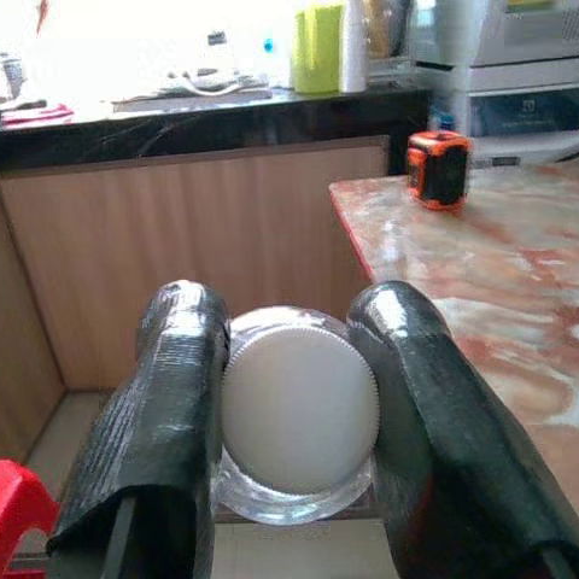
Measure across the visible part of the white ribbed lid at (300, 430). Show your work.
Actual size ≈ 2.7 cm
Edge pixels: (300, 327), (300, 493)
Size in pixels = 493 - 327 = 166 px
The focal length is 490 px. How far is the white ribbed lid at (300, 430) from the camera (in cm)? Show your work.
Depth = focal length × actual size / size in pixels = 490 × 2.7 / 166 = 8.0 cm
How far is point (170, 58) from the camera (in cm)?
146.3
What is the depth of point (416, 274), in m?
0.49
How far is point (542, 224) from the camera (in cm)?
57.9
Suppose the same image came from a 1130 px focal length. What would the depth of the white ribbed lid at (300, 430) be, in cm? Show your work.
Depth = focal length × actual size / size in pixels = 1130 × 2.7 / 166 = 18.4 cm
